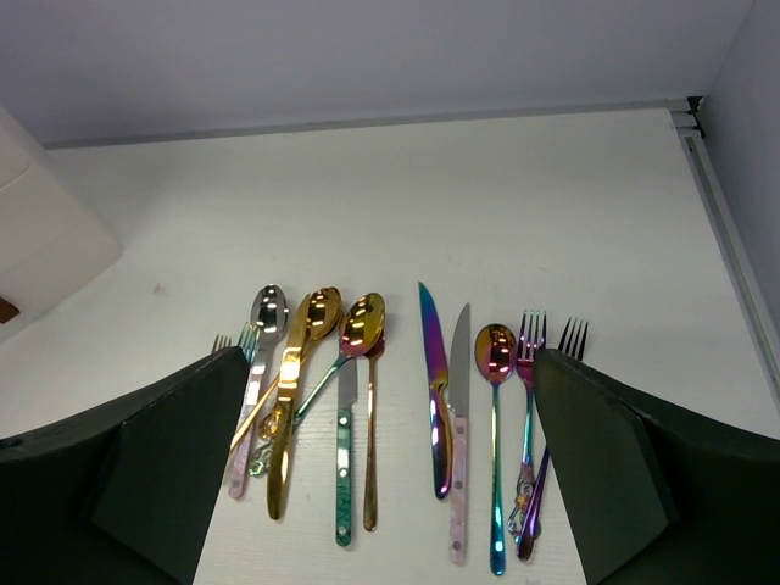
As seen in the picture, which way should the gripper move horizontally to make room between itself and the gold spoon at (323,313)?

Right.

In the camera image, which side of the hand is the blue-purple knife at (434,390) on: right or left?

Right.

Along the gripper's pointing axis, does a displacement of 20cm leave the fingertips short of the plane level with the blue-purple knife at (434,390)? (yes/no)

No.

